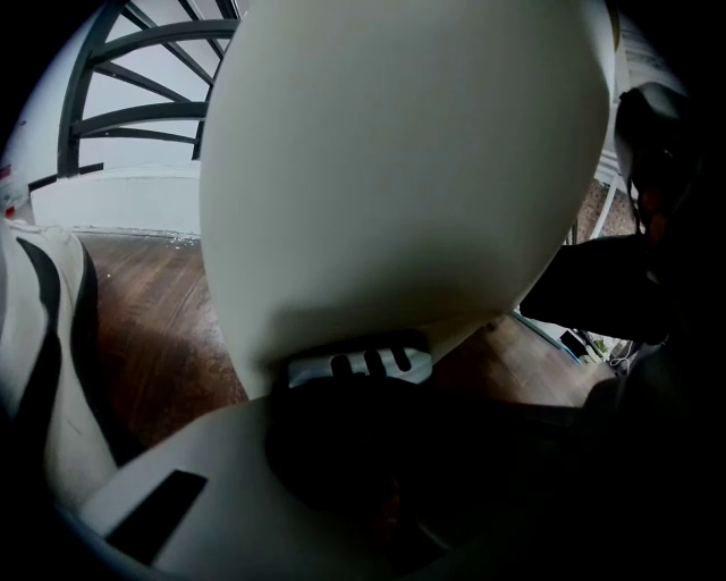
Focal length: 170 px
1. Say the depth of the spot at pixel (482, 338). No need to be exact.
33cm
2. Using depth, how far is the spot at pixel (482, 338) from the spot at pixel (501, 394)? No need to be exact.
14cm
3. What depth would a depth sensor at the camera report for the spot at pixel (501, 394)? No need to be exact.
21cm
